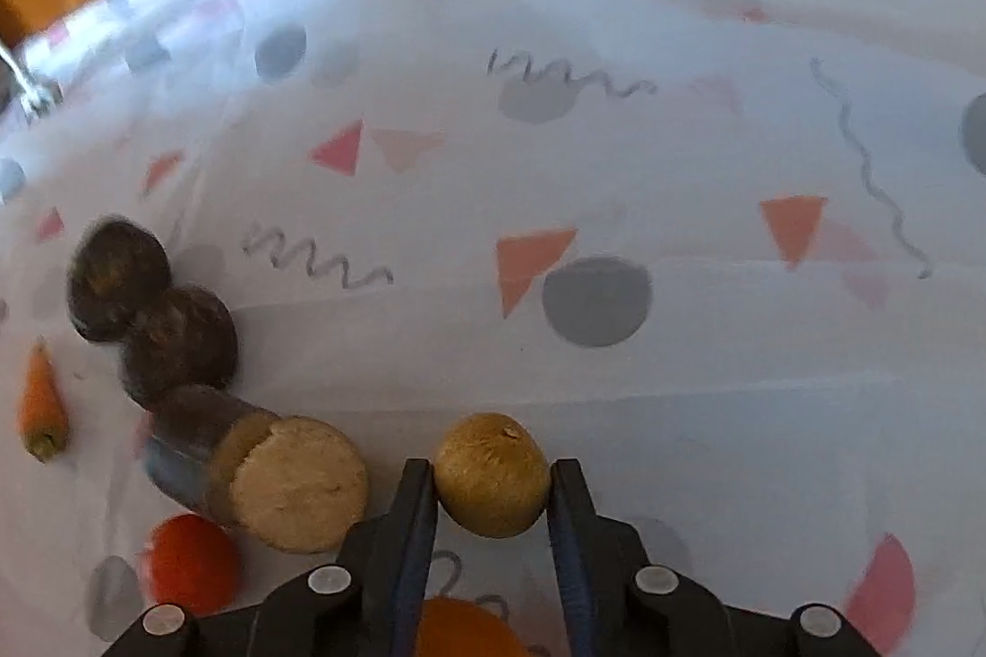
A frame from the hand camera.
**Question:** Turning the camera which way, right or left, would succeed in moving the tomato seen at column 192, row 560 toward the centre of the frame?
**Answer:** left

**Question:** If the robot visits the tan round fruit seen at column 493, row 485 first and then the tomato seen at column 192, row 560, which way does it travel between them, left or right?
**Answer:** left

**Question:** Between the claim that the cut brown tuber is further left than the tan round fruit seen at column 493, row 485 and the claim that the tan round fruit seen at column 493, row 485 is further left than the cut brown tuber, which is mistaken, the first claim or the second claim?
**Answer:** the second claim

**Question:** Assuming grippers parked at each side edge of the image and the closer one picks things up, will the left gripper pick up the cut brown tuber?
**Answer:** yes

